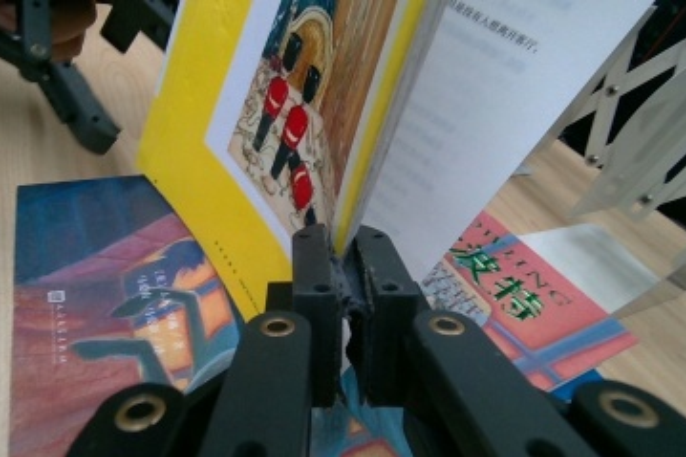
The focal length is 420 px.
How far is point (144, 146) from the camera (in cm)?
21.7
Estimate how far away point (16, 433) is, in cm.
11.6
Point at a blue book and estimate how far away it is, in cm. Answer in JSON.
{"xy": [109, 287], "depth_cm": 16.1}
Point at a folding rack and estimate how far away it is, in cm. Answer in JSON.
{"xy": [654, 125], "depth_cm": 32.9}
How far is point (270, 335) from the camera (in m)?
0.07
